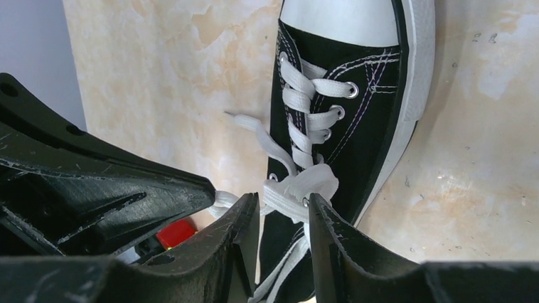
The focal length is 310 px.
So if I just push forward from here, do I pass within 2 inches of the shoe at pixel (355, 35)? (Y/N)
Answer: N.
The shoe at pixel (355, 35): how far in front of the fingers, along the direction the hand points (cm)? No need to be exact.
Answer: 6
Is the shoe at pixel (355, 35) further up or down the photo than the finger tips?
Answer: Up.
